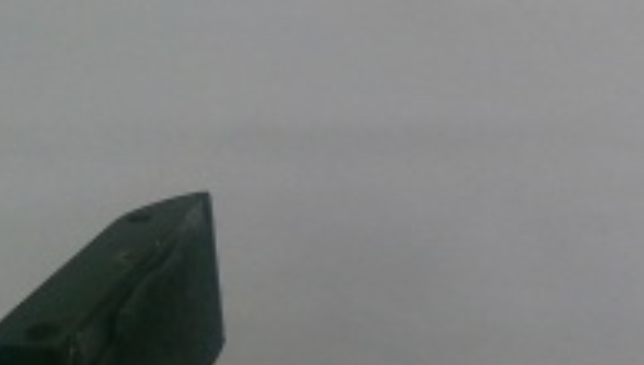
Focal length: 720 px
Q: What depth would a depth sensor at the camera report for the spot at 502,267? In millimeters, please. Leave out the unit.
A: 168
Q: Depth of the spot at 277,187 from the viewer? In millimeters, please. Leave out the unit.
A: 182
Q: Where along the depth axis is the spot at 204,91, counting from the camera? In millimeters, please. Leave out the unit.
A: 201
